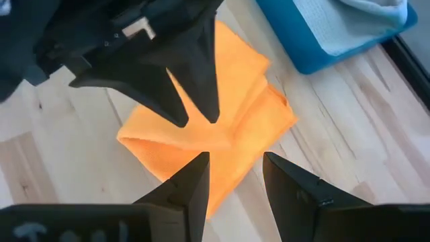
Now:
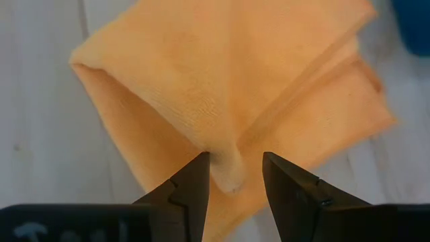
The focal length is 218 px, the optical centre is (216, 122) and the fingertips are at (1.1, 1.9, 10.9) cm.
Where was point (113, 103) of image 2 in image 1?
[147, 154]
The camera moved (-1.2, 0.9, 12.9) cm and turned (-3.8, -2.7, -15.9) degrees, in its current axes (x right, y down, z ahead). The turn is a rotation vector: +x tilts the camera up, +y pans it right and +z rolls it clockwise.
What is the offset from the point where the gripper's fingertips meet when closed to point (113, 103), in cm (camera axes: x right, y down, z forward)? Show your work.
In image 1: (147, 154)
Lens distortion: small
With the camera's turn undone = (147, 154) rotated by (3.8, 2.7, 15.9) degrees = (154, 121)
Shift in x = 154 - 113 = 41 px
Pixels from centre = 154 - 216 = -62 px
Depth = (focal length * move right - pixels from centre * move ahead) / shift = (218 * (-1.2) - (-62) * 12.9) / 41 = (-261.6 - (-799.8)) / 41 = 538.2 / 41 = 13.1 cm
Right of the camera = (x - centre x) * depth / focal length = (113 - 216) * 13.1 / 218 = -6.2 cm
Down from the camera = (y - centre y) * depth / focal length = (103 - 122) * 13.1 / 218 = -1.1 cm
From the fingertips = (right, down, depth) - fingertips = (-6.2, -1.1, 13.1) - (1.1, 1.9, 10.9) = (-7.3, -3.0, 2.2) cm
Would the fingertips close on that exact spot? no
